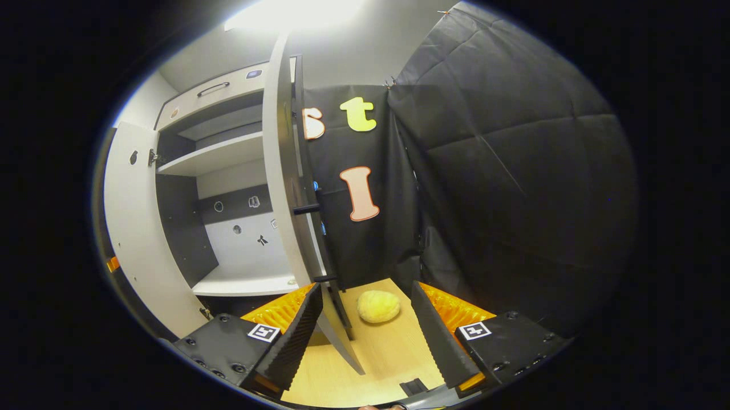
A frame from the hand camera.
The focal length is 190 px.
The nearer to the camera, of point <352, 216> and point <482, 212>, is point <482, 212>.
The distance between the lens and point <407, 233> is 25 cm.
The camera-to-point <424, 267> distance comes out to 24 cm.
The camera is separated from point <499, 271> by 13 cm.
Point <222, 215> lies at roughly 13 cm from the camera.
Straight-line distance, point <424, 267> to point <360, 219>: 12 cm.
